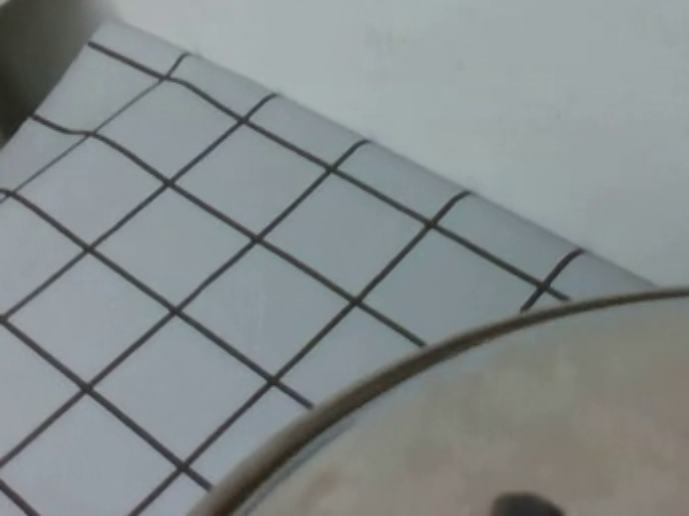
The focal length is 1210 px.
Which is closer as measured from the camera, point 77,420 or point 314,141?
point 77,420

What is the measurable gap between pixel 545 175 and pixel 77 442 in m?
0.179

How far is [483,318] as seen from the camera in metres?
0.410

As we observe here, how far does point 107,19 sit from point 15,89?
124 millimetres

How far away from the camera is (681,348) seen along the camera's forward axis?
0.810 ft

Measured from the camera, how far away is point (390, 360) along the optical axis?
40.2 centimetres

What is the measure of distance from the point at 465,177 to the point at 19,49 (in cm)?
29.3

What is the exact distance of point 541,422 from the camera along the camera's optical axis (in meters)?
0.248

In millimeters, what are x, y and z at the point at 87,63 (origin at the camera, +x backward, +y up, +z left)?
(-535, 85, 112)

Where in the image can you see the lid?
(685, 434)

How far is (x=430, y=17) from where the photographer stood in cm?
40.2

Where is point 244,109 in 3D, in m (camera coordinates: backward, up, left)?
(-0.495, 0.060, 0.041)

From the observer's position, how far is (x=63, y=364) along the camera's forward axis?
419 millimetres

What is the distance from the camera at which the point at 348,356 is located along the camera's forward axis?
406 millimetres

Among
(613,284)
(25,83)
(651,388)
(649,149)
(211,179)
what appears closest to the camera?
(651,388)

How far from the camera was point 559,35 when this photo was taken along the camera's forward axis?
14.44 inches

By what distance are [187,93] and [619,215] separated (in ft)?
0.641

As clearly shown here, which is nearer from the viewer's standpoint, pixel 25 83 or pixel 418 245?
pixel 418 245
